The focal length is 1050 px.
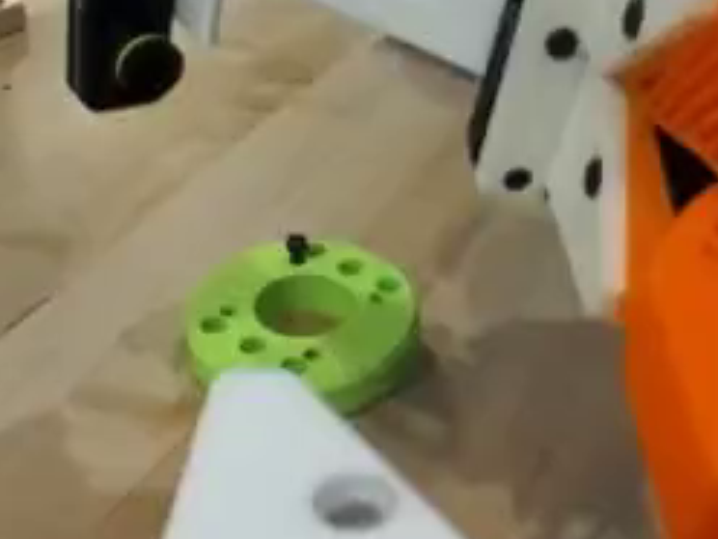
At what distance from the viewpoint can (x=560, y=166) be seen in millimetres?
253

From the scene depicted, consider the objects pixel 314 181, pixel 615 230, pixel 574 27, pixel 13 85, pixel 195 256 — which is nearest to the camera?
pixel 615 230

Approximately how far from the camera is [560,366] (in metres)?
0.408

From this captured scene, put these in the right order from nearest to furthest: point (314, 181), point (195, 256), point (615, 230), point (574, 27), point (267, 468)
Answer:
point (267, 468), point (615, 230), point (574, 27), point (195, 256), point (314, 181)

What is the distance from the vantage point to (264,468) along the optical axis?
0.453 ft

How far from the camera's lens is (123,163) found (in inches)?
20.66

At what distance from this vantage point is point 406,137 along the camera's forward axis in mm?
546

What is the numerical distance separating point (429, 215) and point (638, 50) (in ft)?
0.938

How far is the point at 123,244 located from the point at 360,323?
0.424 feet

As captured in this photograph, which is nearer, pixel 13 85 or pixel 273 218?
pixel 273 218

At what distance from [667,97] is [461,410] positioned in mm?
209

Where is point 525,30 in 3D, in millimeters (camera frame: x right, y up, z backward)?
(38, 55, -239)

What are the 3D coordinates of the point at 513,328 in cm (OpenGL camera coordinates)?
(6.4, -2.4, -42.7)

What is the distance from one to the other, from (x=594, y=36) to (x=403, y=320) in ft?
0.609

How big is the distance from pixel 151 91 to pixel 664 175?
16.0cm

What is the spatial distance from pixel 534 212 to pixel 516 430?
0.140 metres

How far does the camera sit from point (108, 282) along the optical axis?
0.453 metres

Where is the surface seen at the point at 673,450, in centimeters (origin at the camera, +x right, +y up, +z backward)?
(4.4, -2.5, -14.4)

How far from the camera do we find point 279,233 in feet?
1.571

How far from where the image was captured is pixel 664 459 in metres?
0.146

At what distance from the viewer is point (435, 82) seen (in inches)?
23.32

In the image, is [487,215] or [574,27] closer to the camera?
[574,27]

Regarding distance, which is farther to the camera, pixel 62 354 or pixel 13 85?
pixel 13 85
